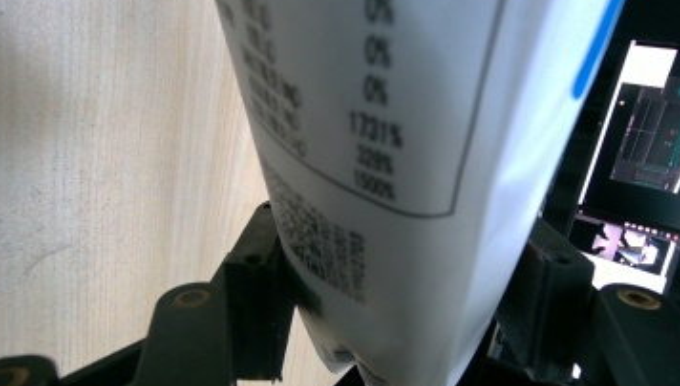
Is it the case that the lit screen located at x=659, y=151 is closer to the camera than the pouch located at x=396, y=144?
No.

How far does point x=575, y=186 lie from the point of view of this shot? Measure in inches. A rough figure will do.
56 inches.

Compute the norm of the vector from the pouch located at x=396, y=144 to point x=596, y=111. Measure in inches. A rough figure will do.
61 inches.

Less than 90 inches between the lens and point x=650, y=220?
Yes.

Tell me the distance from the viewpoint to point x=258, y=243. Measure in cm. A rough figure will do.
9 centimetres.

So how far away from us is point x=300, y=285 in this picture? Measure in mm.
80 millimetres.

